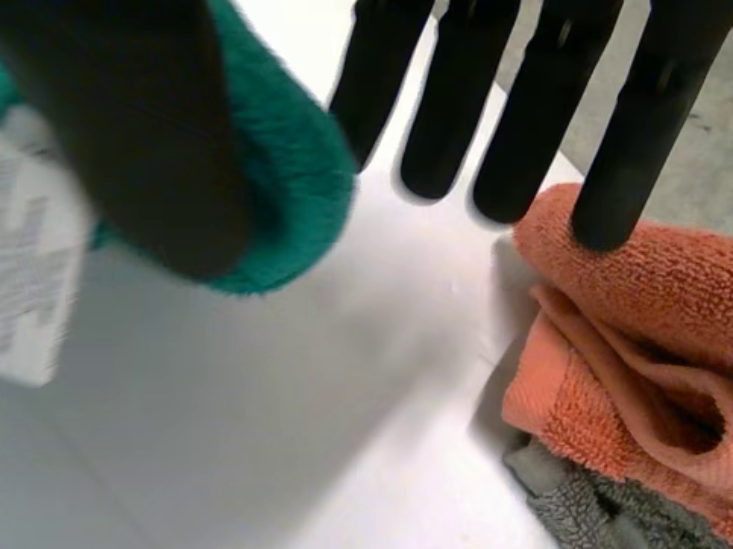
> For this image, determine the depth of point x=703, y=432.
(A) 12.0 cm
(B) 24.2 cm
(C) 8.5 cm
(D) 17.0 cm
(D) 17.0 cm
> Can you tell if point x=421, y=514 is closer to the camera than point x=676, y=150?
(A) Yes
(B) No
(A) Yes
> Please estimate how far point x=703, y=432 lies from point x=598, y=420.
(A) 0.7 cm
(B) 1.5 cm
(C) 3.2 cm
(C) 3.2 cm
> Please determine how far apart point x=676, y=150 and point x=616, y=69 are.
(A) 9.5 cm
(B) 14.0 cm
(A) 9.5 cm
> From this vantage point, how far off is point x=598, y=420?
(A) 107.8 cm
(B) 19.2 cm
(C) 34.1 cm
(D) 60.7 cm
(B) 19.2 cm
